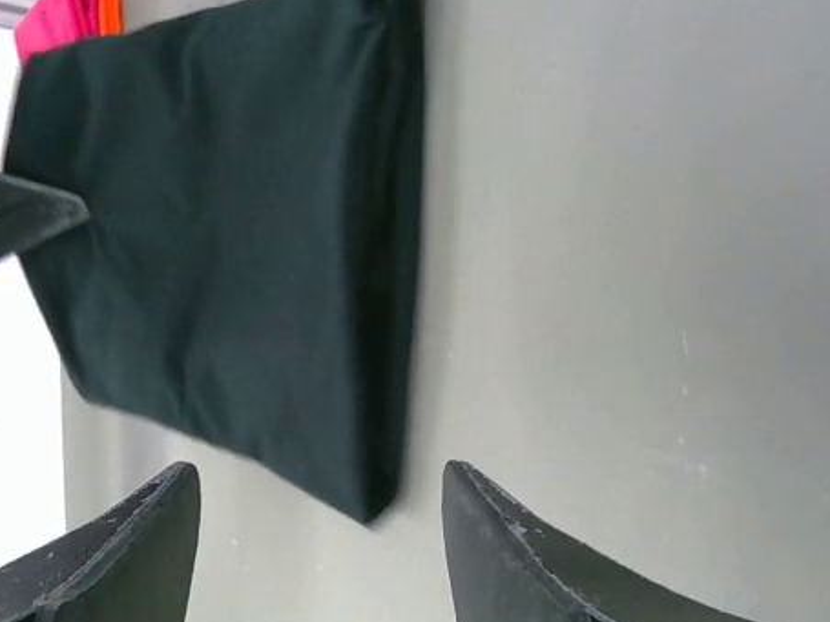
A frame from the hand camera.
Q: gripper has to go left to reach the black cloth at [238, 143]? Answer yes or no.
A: yes
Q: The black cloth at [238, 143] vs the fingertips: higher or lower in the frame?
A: higher
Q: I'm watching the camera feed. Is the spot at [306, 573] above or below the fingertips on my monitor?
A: below
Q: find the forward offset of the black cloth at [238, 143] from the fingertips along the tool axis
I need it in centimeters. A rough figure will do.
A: 24
